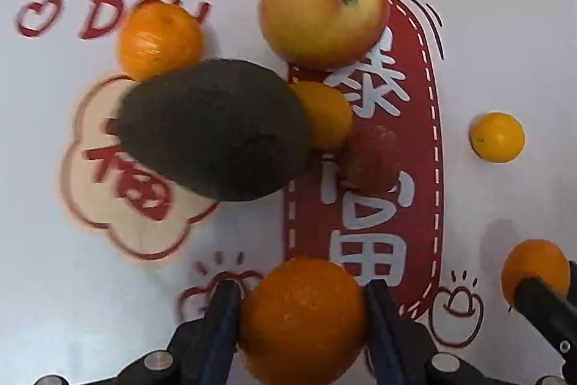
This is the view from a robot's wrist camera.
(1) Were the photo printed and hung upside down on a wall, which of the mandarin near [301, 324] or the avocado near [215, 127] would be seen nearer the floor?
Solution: The avocado
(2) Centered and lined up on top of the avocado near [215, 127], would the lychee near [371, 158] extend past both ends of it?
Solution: No
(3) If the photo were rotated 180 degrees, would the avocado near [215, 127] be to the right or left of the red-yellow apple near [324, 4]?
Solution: Right
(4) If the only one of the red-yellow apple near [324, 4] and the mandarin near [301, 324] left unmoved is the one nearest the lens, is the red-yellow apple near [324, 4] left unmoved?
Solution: No
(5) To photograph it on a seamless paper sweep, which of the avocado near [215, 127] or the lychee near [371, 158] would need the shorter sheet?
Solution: The lychee
